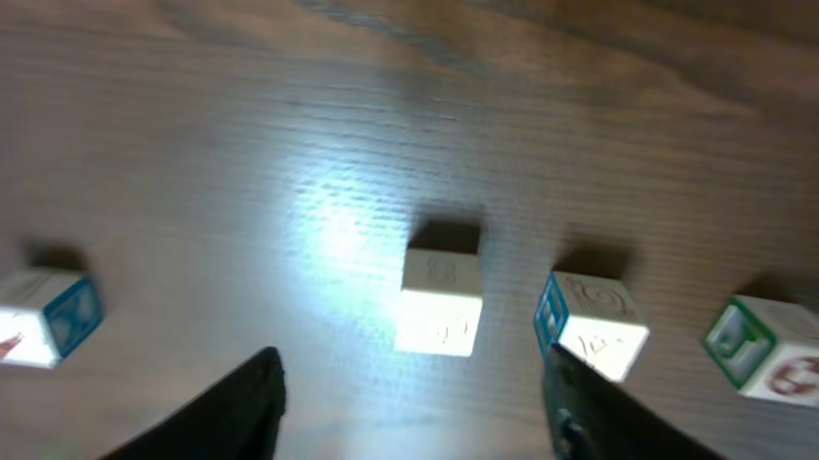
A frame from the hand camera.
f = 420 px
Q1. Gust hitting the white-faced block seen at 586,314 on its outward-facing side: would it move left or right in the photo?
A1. left

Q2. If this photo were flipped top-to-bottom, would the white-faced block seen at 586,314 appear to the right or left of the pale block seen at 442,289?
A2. right

